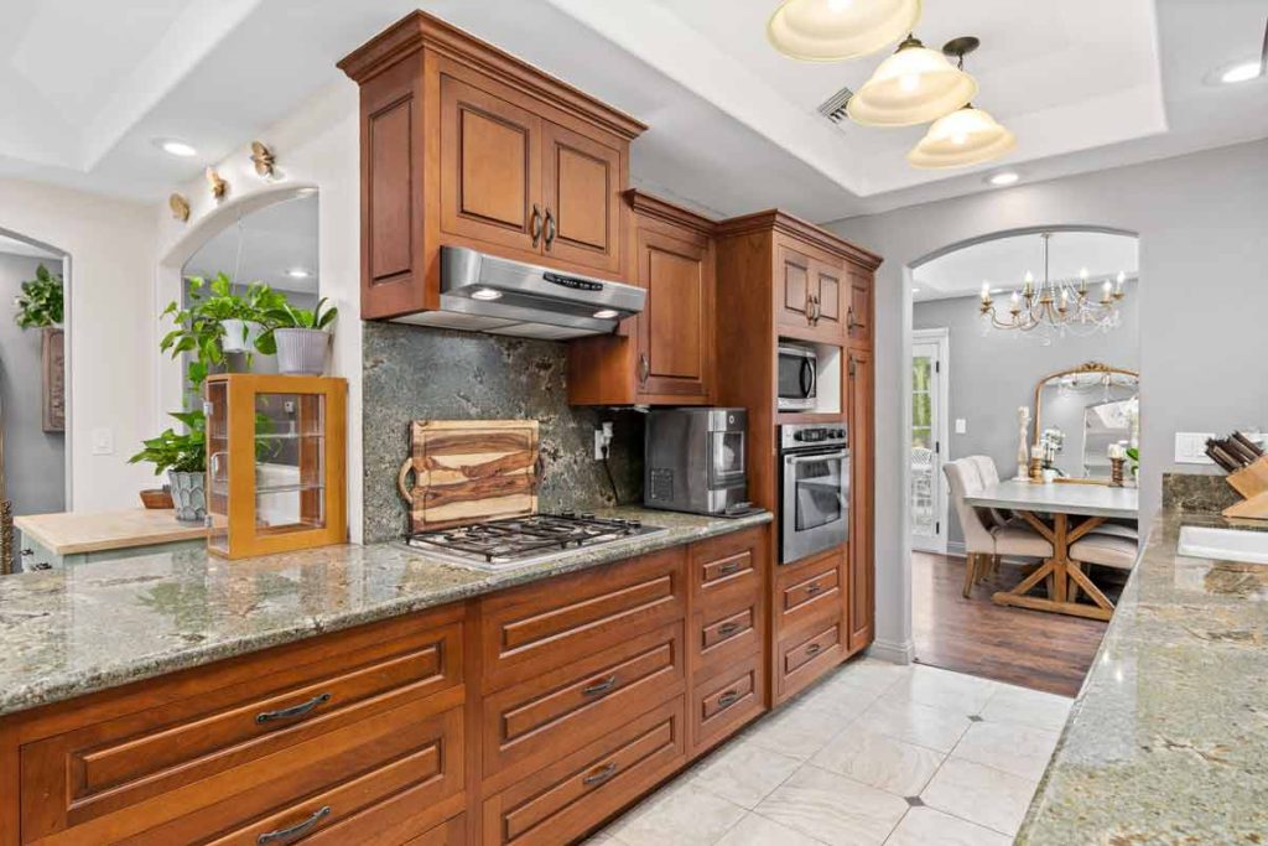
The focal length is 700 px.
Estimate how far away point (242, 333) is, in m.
2.238
